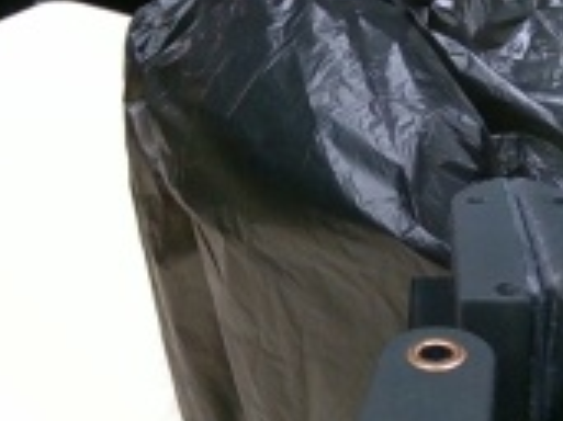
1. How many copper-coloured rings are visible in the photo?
One ring.
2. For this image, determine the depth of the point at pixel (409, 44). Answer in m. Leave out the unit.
0.168
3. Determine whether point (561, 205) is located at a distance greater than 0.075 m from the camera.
yes
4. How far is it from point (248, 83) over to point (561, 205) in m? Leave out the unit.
0.081
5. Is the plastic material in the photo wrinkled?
Yes, the plastic material is visibly wrinkled.
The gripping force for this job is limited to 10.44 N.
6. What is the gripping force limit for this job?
The gripping force limit is 10.44 N.
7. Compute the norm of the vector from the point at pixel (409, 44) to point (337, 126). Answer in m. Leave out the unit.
0.035
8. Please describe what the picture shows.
The picture shows dark, shiny, crinkled plastic sheeting or bagging beside a bright white area, with dark gripper parts at the lower right.
